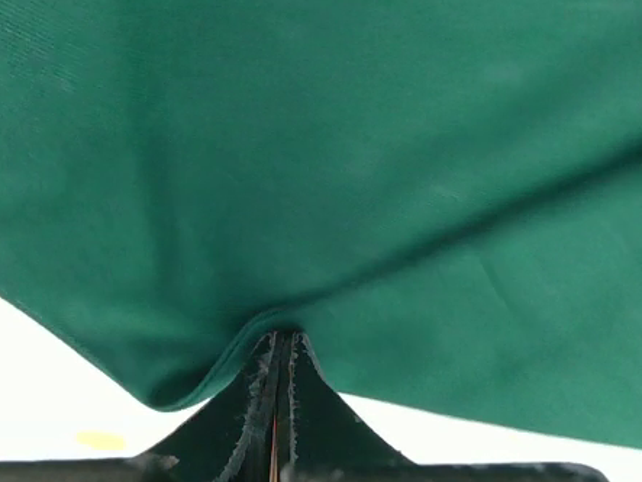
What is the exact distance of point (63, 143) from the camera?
0.107m

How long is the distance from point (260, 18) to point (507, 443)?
178mm

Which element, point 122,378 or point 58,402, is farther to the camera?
point 58,402

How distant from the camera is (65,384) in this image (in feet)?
0.536

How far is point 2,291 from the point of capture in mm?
129

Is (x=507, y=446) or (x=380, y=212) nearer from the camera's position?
(x=380, y=212)

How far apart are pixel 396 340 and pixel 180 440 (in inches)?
3.02

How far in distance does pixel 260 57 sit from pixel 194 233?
43 millimetres

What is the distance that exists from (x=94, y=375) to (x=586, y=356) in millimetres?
137

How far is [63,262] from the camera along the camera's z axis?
0.126 meters

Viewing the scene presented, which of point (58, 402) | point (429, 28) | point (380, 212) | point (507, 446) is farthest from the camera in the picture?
point (507, 446)

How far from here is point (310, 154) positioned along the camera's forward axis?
4.44 inches

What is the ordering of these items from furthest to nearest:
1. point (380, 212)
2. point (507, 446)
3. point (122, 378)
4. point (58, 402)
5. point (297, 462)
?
1. point (507, 446)
2. point (58, 402)
3. point (122, 378)
4. point (380, 212)
5. point (297, 462)

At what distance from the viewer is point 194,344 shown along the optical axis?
144 millimetres

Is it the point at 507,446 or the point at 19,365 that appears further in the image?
the point at 507,446

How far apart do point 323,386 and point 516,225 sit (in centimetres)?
5.6

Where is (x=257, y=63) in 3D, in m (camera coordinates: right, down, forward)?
(-0.011, -0.031, 0.100)

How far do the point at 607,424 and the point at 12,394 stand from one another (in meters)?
0.178

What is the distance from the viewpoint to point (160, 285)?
0.133m

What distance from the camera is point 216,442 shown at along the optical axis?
79 mm

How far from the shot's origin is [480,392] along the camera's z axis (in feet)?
0.515

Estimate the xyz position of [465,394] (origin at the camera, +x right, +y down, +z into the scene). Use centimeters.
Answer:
(4.0, 4.3, 15.7)

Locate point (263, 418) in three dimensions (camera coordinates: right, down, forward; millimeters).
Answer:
(-9, 28, 89)
